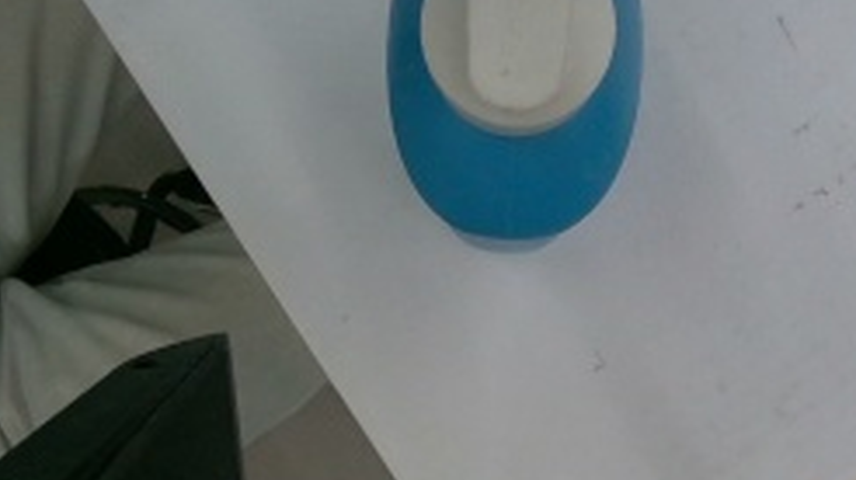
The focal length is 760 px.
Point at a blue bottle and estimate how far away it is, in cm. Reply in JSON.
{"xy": [516, 19], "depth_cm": 11.7}
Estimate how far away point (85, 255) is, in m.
0.547
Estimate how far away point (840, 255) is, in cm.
31.4
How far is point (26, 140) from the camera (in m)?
0.469
